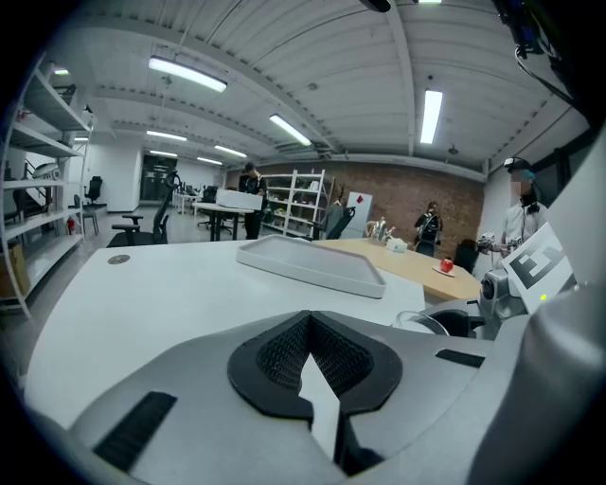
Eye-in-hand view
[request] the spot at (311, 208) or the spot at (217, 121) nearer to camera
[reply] the spot at (217, 121)
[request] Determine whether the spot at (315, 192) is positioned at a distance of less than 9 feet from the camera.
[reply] no
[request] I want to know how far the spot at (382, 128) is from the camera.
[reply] 7.4 feet
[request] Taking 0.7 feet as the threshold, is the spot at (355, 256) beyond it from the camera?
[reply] yes
